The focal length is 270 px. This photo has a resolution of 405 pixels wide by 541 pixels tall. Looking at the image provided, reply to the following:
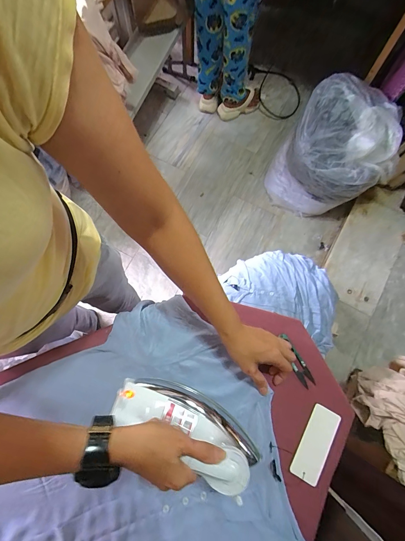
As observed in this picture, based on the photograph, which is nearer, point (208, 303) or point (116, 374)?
point (208, 303)

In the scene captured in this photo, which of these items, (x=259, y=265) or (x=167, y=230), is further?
(x=259, y=265)

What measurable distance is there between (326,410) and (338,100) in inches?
51.00

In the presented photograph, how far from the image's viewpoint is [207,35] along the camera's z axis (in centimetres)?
134.4

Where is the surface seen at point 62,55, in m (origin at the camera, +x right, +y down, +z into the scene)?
(-0.096, -0.145, 0.182)

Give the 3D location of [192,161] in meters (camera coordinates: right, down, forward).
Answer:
(-0.068, -0.648, 1.639)

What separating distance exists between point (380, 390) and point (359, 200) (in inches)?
42.99

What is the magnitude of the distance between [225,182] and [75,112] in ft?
4.55

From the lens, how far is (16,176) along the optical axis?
21.5cm

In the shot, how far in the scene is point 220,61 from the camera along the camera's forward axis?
140.6 cm

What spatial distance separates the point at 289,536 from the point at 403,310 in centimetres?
128.9

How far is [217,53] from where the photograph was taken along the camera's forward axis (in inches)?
54.29

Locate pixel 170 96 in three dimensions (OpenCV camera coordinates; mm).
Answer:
(-206, -1049, 1671)

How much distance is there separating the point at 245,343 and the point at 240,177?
134.8 cm

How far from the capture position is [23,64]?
170 mm

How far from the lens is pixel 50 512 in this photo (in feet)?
1.30

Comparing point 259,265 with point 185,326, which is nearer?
point 185,326

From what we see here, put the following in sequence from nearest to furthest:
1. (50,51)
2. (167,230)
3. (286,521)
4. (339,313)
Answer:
1. (50,51)
2. (167,230)
3. (286,521)
4. (339,313)

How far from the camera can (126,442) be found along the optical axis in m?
0.28

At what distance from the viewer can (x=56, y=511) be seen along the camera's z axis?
0.40m

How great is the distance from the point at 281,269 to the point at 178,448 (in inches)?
26.27

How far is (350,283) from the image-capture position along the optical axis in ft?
4.52

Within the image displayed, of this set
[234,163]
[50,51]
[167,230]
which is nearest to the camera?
[50,51]
